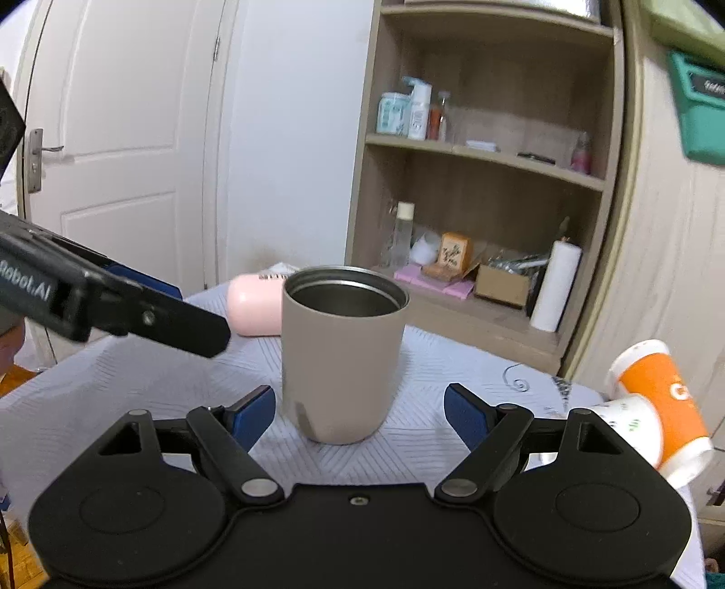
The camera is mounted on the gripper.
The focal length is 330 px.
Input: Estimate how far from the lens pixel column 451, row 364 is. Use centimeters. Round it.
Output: The depth is 32 centimeters.
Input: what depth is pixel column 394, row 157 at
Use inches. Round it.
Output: Somewhere near 28 inches.
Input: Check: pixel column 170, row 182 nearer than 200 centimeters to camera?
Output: Yes
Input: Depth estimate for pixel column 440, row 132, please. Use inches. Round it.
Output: Close to 24 inches.
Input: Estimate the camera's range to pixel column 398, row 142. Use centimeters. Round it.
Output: It's 57 centimeters away.
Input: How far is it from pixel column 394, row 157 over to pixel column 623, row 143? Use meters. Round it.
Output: They're about 0.51 meters apart.
